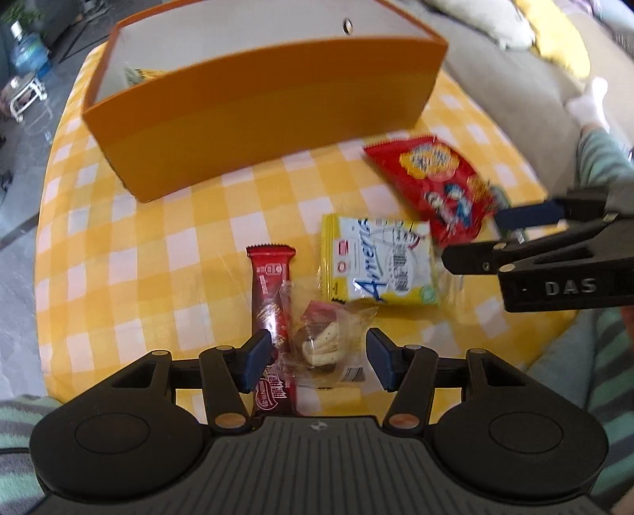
Which has more distance from the camera: the orange box at (x=254, y=107) or the red chip bag at (x=436, y=182)?
Answer:
The red chip bag
Please verify whether the lens is less than 140 millimeters from the yellow checked tablecloth at (x=131, y=222).
Answer:
No
For this image, is the camera closer to the yellow-white biscuit pack at (x=379, y=262) or not, when compared with the point at (x=314, y=227)?
Answer:
Yes
In terms of distance to the camera, which is greater: the point at (x=173, y=492) or the point at (x=432, y=266)?
Answer:
The point at (x=432, y=266)
Range to the point at (x=92, y=315)?
Answer:
191 millimeters
distance from camera to the dark red bar at (x=272, y=293)?
Answer:
196 millimeters
